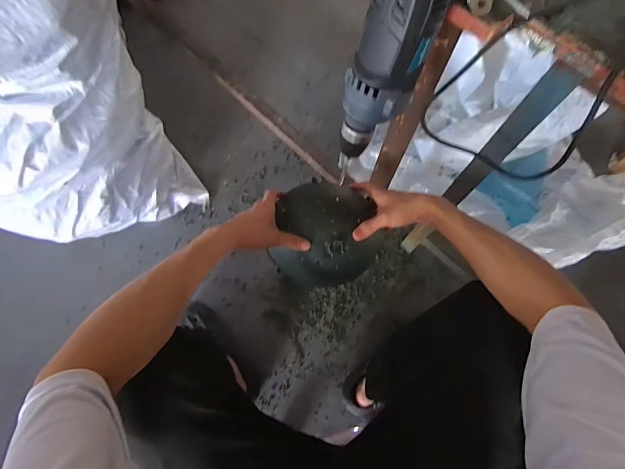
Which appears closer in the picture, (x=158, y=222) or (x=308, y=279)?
(x=308, y=279)

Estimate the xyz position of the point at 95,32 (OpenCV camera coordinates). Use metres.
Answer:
(-0.356, -0.331, 0.599)

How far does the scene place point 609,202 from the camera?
0.74 meters

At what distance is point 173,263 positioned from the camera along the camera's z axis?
450 millimetres

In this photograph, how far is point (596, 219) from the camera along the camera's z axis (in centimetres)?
73.3

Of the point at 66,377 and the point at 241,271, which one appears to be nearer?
the point at 66,377

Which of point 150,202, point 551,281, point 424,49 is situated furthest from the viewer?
point 150,202

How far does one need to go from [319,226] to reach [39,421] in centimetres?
40.8

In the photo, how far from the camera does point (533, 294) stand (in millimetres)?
411

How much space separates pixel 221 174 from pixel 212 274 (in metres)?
0.32

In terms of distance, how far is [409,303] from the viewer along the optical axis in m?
0.99

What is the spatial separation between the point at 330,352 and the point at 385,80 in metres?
0.75

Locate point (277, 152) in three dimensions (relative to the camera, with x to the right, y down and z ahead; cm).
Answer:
(-11.3, -26.6, 115.6)

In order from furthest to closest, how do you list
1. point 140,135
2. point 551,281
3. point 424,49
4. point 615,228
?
point 140,135, point 615,228, point 551,281, point 424,49

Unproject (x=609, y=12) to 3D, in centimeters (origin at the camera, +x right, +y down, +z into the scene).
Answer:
(31.9, -23.9, 36.8)

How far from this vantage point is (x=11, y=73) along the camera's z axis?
527 mm

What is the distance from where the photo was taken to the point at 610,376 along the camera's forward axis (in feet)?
1.01

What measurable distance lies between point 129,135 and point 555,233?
0.94m

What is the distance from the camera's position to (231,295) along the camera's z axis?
39.78 inches

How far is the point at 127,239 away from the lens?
105.6cm

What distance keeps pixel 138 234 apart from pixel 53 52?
603mm

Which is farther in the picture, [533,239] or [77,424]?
[533,239]

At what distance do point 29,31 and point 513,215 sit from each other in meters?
0.91
